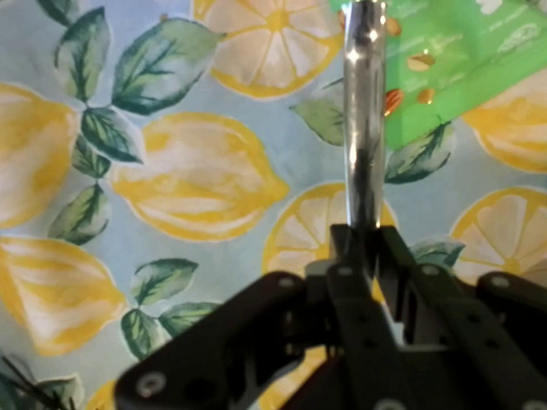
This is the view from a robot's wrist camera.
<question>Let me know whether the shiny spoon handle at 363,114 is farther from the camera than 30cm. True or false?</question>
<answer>false</answer>
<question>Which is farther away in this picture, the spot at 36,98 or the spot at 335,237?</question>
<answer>spot at 36,98</answer>
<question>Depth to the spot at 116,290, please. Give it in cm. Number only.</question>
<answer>23.1</answer>
